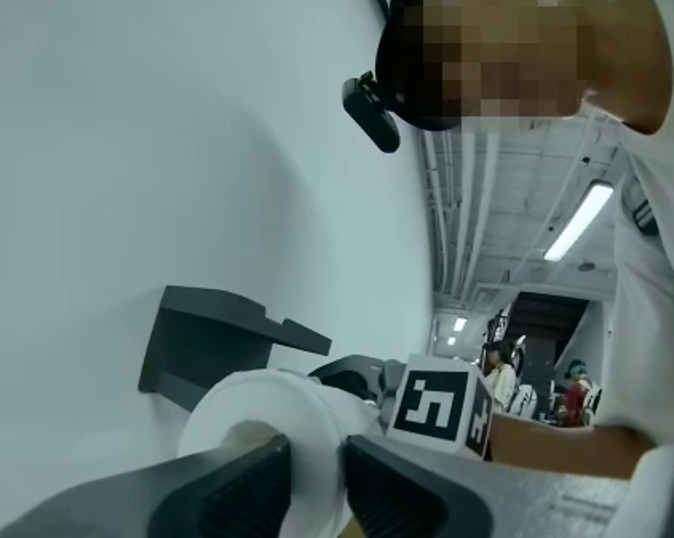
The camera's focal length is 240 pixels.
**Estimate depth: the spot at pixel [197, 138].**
21 centimetres

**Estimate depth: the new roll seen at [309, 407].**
9 centimetres

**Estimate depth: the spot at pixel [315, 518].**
7 centimetres

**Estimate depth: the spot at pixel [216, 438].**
9 centimetres

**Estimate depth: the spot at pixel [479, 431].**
15 centimetres

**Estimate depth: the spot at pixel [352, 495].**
7 centimetres

